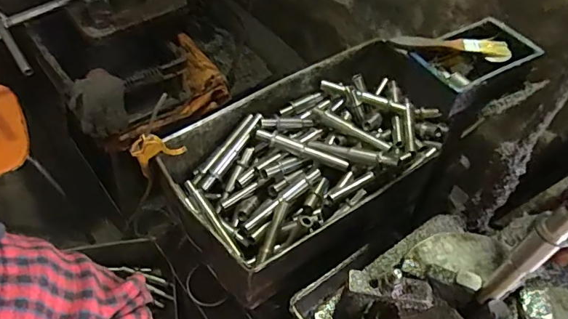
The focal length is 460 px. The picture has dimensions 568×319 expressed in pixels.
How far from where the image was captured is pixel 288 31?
2.438 m

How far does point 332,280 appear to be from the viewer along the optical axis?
2.616ft

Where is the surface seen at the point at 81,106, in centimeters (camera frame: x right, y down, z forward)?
(-50.2, -13.0, 113.5)

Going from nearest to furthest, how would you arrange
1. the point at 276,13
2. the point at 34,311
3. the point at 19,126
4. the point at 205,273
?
the point at 34,311, the point at 205,273, the point at 19,126, the point at 276,13

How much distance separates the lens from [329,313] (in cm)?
60.4

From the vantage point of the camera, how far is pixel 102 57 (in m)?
1.475

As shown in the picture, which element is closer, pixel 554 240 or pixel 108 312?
pixel 108 312

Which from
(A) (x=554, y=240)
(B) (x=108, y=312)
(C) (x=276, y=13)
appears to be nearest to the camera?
(B) (x=108, y=312)

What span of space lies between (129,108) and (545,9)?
3.557 ft

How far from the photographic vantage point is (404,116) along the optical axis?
100.2cm

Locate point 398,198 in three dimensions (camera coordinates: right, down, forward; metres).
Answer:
(0.223, 0.080, 0.928)

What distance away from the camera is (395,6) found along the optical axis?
5.636ft

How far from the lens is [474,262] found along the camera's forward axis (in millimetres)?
595

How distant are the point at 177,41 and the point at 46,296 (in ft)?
4.316

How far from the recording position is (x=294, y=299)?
0.768 meters

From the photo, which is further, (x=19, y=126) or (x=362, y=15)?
(x=362, y=15)

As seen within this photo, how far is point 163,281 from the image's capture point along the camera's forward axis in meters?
1.415

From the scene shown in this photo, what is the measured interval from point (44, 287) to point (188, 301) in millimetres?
1055

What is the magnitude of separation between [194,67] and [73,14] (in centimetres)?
36.4

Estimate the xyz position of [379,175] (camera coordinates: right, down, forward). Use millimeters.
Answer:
(172, 32, 865)

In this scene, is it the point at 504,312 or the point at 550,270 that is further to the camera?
the point at 550,270

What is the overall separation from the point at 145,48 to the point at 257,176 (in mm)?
793

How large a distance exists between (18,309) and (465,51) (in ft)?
2.026
